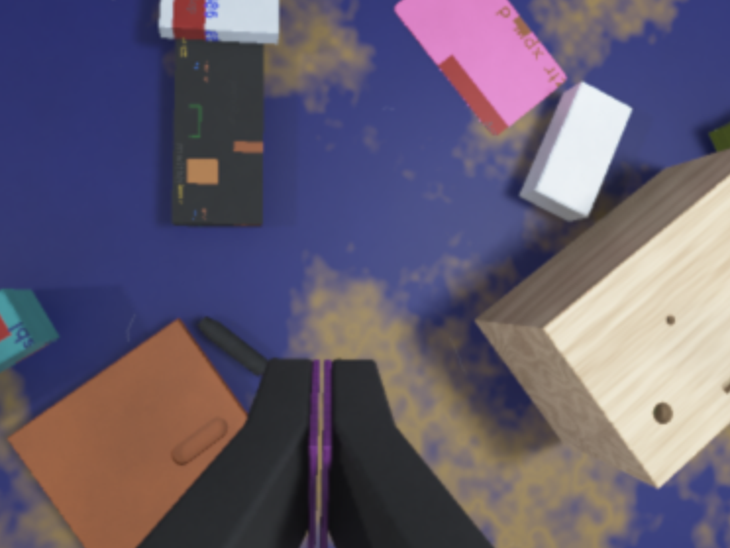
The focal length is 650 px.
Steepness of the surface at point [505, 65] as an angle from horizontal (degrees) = 0 deg
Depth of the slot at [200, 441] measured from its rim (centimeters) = 0.4 cm
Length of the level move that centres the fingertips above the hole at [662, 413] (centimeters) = 15.0 cm
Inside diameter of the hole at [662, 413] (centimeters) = 0.9 cm
